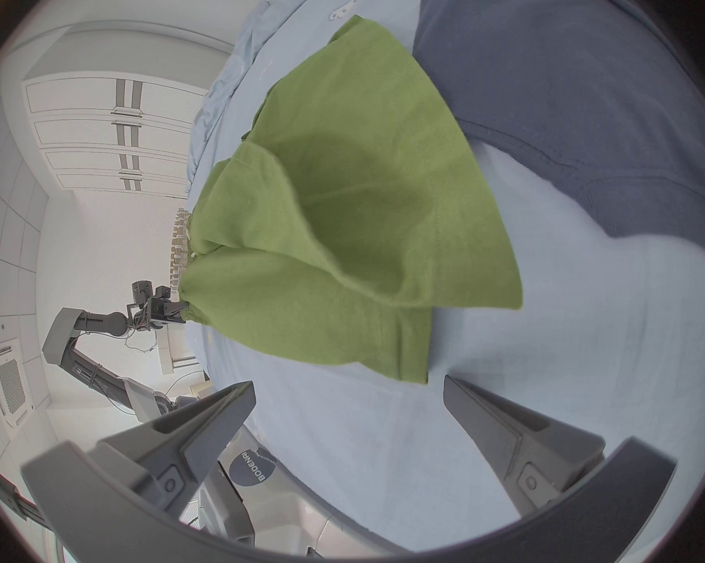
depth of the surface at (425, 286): 3.4 inches
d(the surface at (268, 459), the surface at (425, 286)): 13.5 inches
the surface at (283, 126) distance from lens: 5.2 inches
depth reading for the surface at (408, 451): 3.7 inches
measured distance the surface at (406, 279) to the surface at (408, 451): 3.9 inches
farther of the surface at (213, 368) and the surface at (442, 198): The surface at (213, 368)
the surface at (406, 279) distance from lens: 3.6 inches
